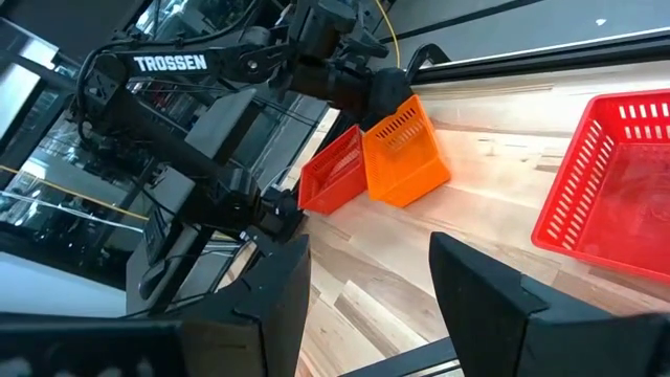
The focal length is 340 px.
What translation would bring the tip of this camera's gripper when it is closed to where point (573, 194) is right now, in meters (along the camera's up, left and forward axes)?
(0.014, -0.196, 0.192)

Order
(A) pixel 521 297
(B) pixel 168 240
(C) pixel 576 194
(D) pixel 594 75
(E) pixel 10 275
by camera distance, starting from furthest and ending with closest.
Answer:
(E) pixel 10 275
(B) pixel 168 240
(D) pixel 594 75
(C) pixel 576 194
(A) pixel 521 297

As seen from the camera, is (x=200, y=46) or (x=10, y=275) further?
(x=10, y=275)

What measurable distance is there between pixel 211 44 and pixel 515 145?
423mm

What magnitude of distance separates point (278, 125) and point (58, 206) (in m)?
2.155

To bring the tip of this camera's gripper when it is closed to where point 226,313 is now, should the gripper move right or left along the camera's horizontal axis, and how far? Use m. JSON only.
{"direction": "left", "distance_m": 0.030}

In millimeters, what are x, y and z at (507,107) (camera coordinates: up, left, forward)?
(110, -223, 456)

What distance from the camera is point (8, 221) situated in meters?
2.857

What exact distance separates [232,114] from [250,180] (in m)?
0.522

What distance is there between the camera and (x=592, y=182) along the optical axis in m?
0.313

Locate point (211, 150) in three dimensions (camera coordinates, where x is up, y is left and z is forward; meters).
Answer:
(0.120, 0.397, 1.043)

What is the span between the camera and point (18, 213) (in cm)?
290.8

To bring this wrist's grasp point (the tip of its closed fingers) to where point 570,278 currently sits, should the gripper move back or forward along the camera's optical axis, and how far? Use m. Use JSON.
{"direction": "forward", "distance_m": 0.191}

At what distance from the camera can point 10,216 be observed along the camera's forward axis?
287.3cm

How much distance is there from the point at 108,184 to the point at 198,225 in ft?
9.518

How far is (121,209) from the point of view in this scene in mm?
3336

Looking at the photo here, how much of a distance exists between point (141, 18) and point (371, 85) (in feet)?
10.897

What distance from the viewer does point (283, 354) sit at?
0.239ft

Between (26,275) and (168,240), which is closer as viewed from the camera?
(168,240)

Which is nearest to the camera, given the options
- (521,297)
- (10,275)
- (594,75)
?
(521,297)

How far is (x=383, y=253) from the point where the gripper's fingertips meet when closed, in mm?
382

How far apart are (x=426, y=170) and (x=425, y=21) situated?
2.810m

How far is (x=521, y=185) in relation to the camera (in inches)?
15.00

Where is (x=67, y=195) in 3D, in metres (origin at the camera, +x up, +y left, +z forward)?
(-0.056, 2.538, 3.118)

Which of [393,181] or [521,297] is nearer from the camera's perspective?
[521,297]

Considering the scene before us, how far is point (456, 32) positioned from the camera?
2372 mm

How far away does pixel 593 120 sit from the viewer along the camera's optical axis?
1.007 feet
